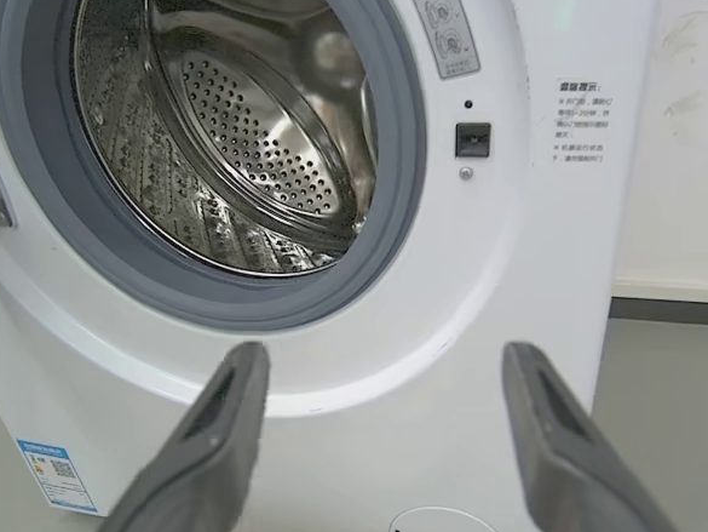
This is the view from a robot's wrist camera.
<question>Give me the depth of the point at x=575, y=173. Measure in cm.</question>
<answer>36.9 centimeters</answer>
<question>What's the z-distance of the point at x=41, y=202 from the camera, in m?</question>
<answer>0.523 meters</answer>
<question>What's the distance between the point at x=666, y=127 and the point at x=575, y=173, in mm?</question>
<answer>637 millimeters</answer>
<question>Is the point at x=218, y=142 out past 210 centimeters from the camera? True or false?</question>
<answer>false</answer>
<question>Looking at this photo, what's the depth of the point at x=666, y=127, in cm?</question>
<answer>89.4 centimeters</answer>
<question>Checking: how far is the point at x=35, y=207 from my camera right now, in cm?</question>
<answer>52.9 centimeters</answer>
